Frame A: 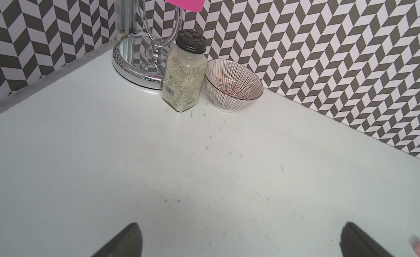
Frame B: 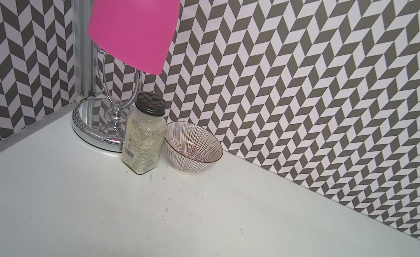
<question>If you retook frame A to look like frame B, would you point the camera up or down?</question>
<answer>up</answer>
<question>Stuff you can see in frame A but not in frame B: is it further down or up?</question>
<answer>down</answer>
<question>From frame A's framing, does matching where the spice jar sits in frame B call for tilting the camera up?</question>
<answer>yes</answer>
